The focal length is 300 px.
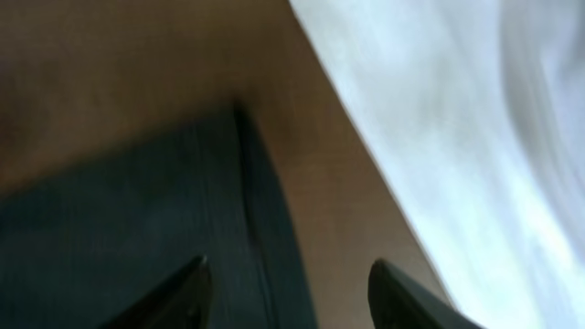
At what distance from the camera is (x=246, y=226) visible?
0.17 m

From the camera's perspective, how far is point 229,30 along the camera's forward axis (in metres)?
0.17

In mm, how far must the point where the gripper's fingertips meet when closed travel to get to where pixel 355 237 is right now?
74

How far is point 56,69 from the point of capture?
0.18 m

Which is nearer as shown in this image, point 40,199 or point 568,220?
point 568,220

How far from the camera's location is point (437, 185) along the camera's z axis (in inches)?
5.90

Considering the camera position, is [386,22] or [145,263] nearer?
[386,22]

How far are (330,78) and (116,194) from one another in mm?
143

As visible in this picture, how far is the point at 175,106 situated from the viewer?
6.76 inches

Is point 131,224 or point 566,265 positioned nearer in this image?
point 566,265

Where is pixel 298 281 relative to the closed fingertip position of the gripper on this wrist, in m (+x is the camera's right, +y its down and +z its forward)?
(0.005, 0.031, 0.070)

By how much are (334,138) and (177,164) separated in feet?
0.30

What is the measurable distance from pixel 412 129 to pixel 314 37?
70 millimetres

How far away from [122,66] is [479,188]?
0.21m

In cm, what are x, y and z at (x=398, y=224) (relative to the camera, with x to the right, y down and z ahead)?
(5.8, 3.2, 15.7)

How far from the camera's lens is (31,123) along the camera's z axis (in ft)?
0.61

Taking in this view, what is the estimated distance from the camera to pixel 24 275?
188 mm

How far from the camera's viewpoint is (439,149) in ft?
0.49

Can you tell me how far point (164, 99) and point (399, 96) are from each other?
0.13 m

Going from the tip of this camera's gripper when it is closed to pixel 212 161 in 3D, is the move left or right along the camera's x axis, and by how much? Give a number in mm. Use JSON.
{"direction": "left", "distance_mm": 44}

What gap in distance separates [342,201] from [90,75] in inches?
6.60

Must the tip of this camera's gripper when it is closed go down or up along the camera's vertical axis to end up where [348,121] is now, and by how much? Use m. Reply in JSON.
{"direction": "up", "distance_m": 0.057}

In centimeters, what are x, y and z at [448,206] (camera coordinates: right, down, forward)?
(8.0, 2.2, 14.9)

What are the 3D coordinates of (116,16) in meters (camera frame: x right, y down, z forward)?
(-0.103, -0.087, 0.175)

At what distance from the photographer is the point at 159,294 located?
2.62 inches
